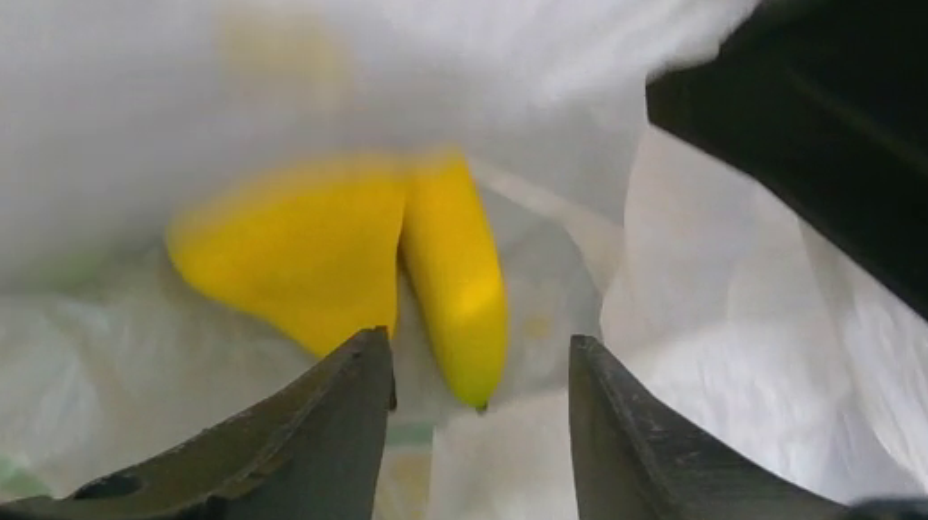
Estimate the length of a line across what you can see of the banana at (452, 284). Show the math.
Actual size ≈ 3.0 cm
Edge pixels: (417, 296), (500, 269)
Size in the image = √((500 - 417)² + (296 - 269)²) = 87 px
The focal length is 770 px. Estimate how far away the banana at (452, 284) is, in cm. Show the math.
Distance = focal length × actual size / size in the image = 770 × 3.0 / 87 = 26.6 cm
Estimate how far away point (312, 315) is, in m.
0.24
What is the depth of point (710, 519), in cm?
6.4
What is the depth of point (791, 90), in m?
0.12
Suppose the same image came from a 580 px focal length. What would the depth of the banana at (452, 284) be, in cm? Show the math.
Distance = focal length × actual size / size in the image = 580 × 3.0 / 87 = 20.0 cm
